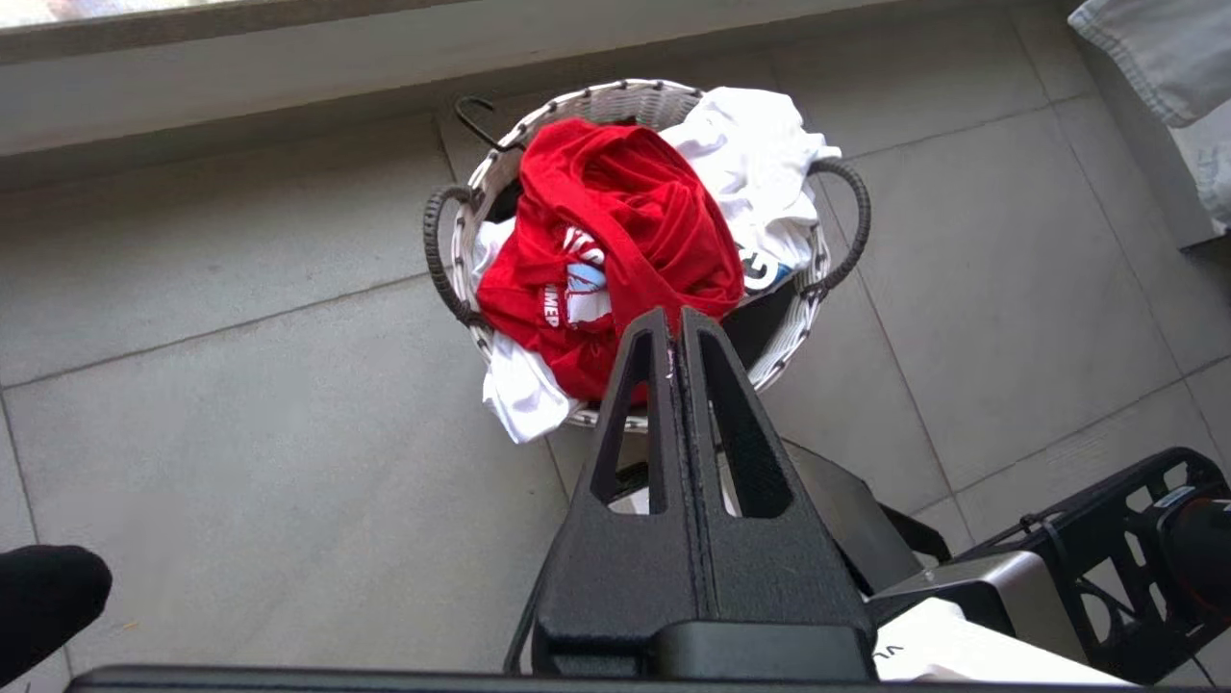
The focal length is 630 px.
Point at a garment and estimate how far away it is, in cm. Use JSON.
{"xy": [745, 145], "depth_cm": 64.3}
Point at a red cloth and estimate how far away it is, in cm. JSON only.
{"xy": [609, 181], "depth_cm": 60.4}
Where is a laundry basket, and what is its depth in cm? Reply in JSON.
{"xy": [647, 102], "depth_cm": 65.9}
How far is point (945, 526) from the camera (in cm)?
105.4
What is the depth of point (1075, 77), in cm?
126.0
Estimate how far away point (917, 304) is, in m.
1.095
